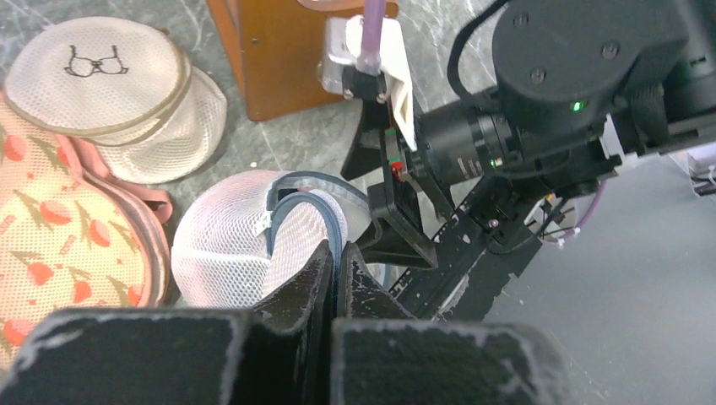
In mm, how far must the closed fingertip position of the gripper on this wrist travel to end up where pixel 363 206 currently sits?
96

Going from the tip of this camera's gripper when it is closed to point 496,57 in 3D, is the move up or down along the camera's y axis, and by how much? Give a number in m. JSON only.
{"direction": "up", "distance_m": 0.085}

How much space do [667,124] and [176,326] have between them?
258 millimetres

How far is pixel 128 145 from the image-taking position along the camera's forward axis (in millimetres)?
353

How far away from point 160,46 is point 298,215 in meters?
0.327

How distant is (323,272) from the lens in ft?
0.341

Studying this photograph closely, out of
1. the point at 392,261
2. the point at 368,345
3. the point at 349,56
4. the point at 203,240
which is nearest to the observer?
the point at 368,345

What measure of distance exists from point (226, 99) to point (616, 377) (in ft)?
2.073

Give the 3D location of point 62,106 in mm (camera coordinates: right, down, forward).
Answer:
(-284, -95, 347)

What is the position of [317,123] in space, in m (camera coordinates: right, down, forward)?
(-0.051, -0.105, 0.470)

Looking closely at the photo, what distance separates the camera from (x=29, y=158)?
1.154 ft

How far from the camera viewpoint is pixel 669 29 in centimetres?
14.4

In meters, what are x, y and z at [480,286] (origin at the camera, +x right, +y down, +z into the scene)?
(0.159, 0.105, 0.468)

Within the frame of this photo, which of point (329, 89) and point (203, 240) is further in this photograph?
point (203, 240)

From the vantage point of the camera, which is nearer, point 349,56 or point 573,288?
point 349,56

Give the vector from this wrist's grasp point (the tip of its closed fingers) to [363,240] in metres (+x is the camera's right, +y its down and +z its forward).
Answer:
(0.011, 0.008, 0.111)

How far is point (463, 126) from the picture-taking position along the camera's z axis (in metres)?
0.234

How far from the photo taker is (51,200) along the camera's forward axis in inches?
13.80

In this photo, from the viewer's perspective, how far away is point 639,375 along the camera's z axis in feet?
1.637

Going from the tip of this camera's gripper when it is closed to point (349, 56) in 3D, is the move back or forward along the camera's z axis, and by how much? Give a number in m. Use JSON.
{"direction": "forward", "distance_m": 0.039}

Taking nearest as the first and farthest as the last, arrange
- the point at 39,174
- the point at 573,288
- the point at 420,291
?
the point at 39,174 < the point at 420,291 < the point at 573,288

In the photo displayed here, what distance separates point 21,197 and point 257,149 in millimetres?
230

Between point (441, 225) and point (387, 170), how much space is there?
0.281 m

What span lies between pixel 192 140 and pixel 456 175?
293 mm

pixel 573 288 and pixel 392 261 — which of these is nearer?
pixel 392 261

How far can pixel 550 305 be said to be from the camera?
48.8 cm

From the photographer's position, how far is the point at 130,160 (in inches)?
15.02
